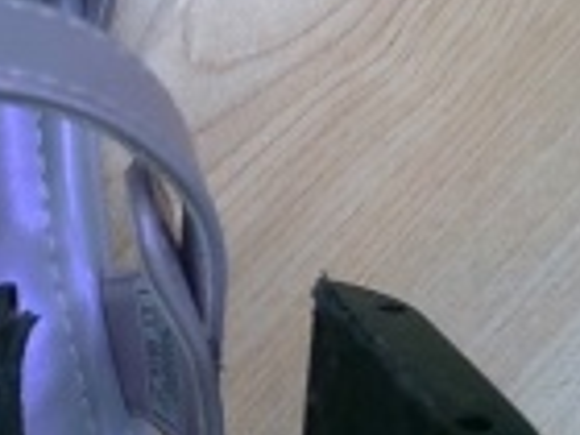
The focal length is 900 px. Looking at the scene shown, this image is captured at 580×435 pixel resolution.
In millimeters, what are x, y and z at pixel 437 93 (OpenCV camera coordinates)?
(23, -20, 164)

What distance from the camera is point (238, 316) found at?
0.497ft

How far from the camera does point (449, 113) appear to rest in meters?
0.164

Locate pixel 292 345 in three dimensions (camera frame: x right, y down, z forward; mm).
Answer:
(0, 22, 153)

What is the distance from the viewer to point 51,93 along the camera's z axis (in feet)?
0.249

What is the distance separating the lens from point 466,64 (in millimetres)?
165

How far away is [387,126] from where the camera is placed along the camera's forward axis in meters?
0.161

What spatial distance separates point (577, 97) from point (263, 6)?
5.5cm

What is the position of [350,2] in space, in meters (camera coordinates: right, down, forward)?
(0.009, -0.036, 0.162)

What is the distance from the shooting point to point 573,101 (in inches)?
6.65

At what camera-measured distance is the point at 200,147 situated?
0.153 metres

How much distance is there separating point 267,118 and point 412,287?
37mm

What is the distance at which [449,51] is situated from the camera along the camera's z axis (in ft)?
0.541

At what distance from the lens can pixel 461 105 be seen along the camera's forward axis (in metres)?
0.164

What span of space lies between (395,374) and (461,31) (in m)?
0.094

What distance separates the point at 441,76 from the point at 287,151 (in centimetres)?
2.9
